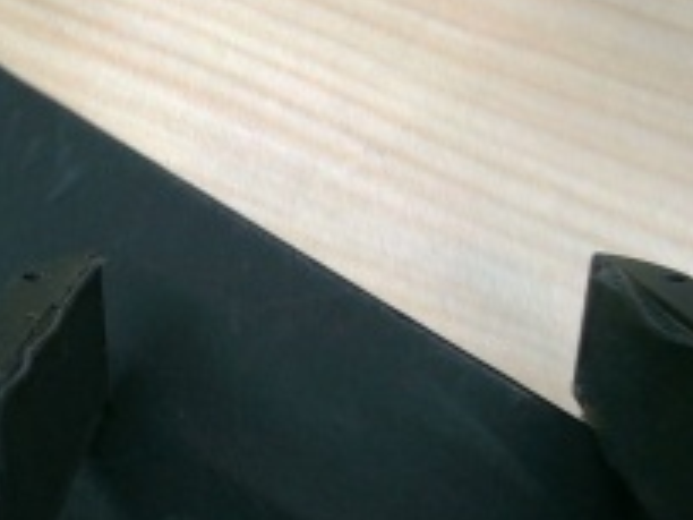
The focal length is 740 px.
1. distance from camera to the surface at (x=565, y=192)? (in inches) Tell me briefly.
Looks like 6.2 inches.
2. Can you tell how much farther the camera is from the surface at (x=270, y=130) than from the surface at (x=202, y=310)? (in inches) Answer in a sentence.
My estimate is 1.1 inches.
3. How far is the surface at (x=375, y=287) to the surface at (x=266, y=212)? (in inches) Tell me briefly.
1.1 inches or so.
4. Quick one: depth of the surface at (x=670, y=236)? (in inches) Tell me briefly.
Roughly 6.0 inches.
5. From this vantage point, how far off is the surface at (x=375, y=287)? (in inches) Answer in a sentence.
I'd estimate 5.9 inches.
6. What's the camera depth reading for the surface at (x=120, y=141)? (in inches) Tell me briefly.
Maybe 6.4 inches.
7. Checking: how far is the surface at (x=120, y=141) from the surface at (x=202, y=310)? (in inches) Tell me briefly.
Roughly 2.0 inches in a straight line.
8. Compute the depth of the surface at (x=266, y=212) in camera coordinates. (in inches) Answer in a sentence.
The depth is 6.1 inches.
